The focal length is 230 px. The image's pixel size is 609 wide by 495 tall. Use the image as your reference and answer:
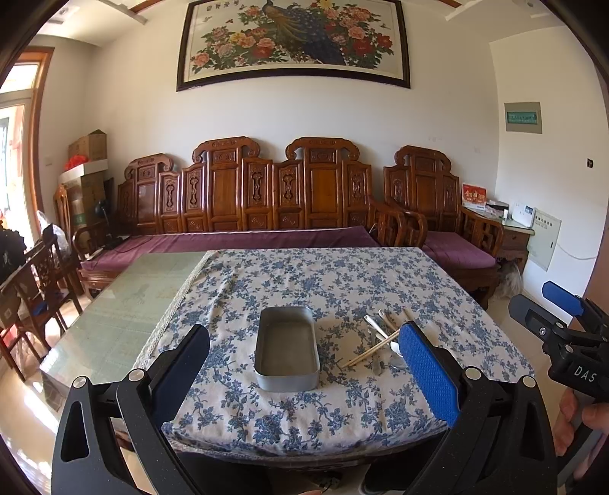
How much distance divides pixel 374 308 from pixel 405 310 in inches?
3.70

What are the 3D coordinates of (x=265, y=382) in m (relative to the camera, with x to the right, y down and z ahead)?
(-0.071, 0.223, 0.380)

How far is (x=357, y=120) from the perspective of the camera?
57.77 inches

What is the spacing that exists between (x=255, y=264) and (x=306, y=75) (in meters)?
1.421

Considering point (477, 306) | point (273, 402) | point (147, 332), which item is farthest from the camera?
point (477, 306)

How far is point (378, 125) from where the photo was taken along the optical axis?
4.850 ft

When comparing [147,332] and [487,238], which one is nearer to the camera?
[147,332]

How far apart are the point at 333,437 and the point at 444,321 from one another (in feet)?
1.482

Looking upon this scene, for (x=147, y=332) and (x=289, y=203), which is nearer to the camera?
(x=147, y=332)

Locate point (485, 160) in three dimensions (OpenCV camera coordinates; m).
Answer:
(1.671, -0.908, 1.531)

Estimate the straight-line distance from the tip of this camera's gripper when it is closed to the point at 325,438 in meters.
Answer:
0.318

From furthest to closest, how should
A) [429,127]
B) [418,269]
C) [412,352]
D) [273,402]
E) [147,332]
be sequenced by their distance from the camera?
[429,127] → [418,269] → [147,332] → [273,402] → [412,352]

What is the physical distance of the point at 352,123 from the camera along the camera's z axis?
1479mm

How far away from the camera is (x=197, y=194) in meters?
1.568

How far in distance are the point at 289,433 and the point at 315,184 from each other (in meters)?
1.509

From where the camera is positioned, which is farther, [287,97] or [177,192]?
[177,192]

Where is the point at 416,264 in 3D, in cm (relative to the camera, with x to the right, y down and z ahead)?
(46.5, 2.2, 89.0)

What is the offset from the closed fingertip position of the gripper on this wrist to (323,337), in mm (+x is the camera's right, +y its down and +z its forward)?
(46, 152, 409)

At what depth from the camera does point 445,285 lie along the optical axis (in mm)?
734

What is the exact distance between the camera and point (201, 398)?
0.363m

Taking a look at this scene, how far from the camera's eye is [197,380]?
401mm

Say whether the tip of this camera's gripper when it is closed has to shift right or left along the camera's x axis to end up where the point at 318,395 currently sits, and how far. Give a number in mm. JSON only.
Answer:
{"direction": "right", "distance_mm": 27}

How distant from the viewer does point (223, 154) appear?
4.945 feet

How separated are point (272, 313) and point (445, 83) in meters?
2.186

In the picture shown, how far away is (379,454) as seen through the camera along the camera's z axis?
319mm

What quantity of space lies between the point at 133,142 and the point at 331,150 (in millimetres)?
1666

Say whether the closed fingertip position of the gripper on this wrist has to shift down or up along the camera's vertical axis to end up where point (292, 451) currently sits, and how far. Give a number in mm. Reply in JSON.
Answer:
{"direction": "down", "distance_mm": 294}
